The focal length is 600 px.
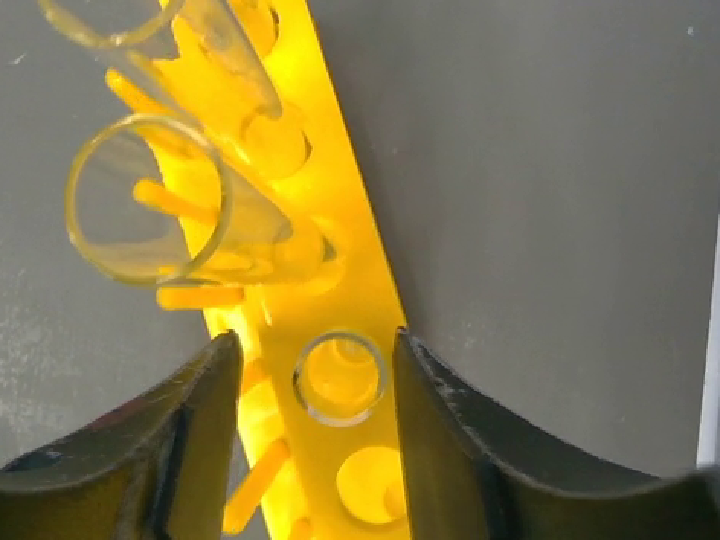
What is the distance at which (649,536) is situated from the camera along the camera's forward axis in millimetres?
40

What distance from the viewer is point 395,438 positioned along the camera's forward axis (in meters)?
0.15

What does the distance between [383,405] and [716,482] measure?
4.76 inches

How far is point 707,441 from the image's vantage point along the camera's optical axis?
0.24 m

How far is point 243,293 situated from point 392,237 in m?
0.10

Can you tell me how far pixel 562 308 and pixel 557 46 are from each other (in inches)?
4.21

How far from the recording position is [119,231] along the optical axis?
24.8 cm

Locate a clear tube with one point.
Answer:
(340,377)

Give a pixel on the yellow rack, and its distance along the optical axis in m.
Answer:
(356, 263), 0.155 m

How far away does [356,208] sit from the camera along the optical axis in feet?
0.51

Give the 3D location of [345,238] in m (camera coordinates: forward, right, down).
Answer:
(0.155, -0.004, -0.008)

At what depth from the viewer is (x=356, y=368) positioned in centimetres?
15.5

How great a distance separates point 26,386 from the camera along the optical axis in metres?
0.25

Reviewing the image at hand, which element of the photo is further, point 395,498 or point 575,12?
point 575,12

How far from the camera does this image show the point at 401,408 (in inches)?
5.27

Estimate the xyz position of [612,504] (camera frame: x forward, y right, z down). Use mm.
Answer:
(42, 18, 16)

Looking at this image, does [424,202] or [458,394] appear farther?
[424,202]

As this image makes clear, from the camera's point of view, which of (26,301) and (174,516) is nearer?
(174,516)

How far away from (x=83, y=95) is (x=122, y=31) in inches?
1.29
